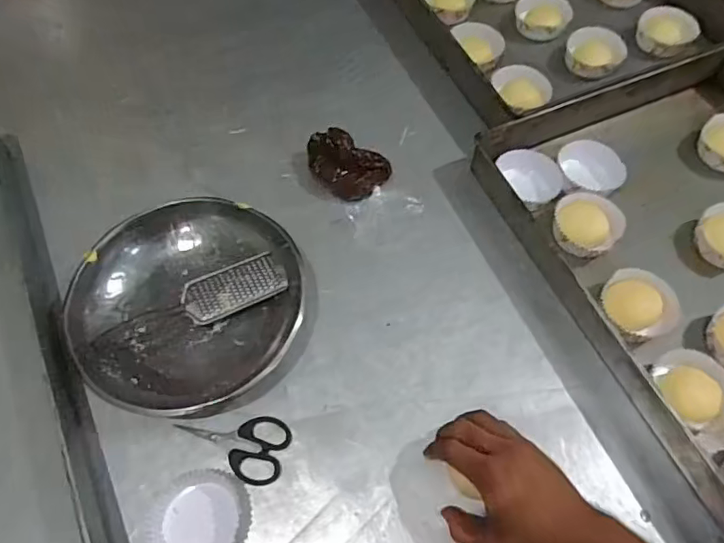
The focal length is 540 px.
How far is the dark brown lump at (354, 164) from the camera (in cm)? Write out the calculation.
Edges: (310, 135), (384, 183)
Physical span ≈ 11.2 cm
Span in the image = √((384 - 310)² + (183 - 135)²) = 88 px
Depth = focal length × physical span / span in the image = 540 × 11.2 / 88 = 68.7 cm
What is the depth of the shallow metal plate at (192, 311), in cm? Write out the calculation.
Edges: (63, 307), (304, 307)
Physical span ≈ 26.5 cm
Span in the image = 304 - 63 = 241 px
Depth = focal length × physical span / span in the image = 540 × 26.5 / 241 = 59.4 cm
